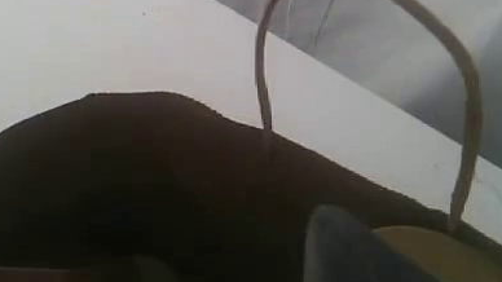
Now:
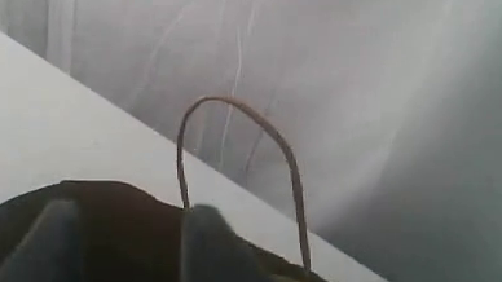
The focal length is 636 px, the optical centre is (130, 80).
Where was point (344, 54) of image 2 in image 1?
out of view
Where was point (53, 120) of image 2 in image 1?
out of view
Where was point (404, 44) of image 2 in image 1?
out of view
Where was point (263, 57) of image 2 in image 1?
out of view
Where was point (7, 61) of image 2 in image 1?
out of view
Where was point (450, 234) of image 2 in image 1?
out of view
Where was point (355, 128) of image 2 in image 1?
out of view
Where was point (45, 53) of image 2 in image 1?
out of view
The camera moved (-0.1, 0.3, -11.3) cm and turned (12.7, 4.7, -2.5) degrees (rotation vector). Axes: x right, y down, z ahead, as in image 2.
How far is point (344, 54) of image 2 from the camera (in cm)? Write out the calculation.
Match in image 1: out of view, so can't triangulate
Estimated depth: about 72.9 cm
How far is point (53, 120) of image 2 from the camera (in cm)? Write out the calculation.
Match in image 1: out of view, so can't triangulate
Estimated depth: about 85.7 cm
